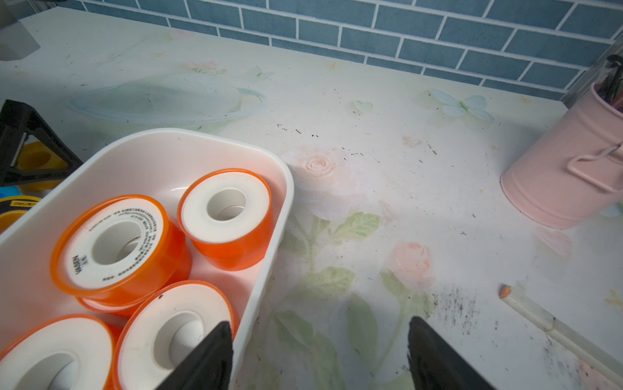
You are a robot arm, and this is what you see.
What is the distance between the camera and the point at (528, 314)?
~7.7 in
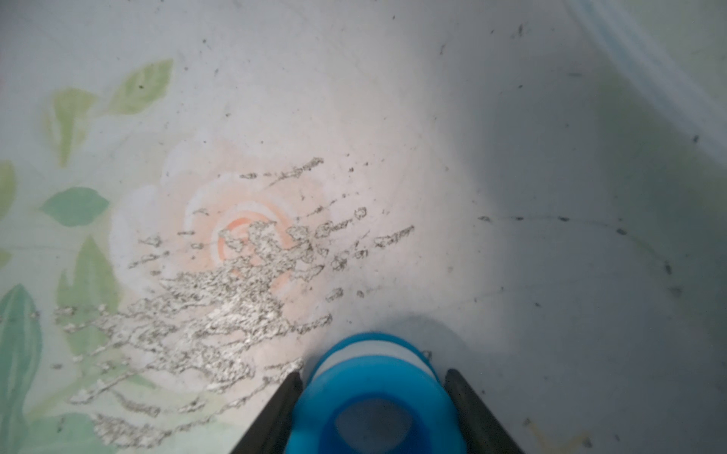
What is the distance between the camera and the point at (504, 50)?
~4.2 in
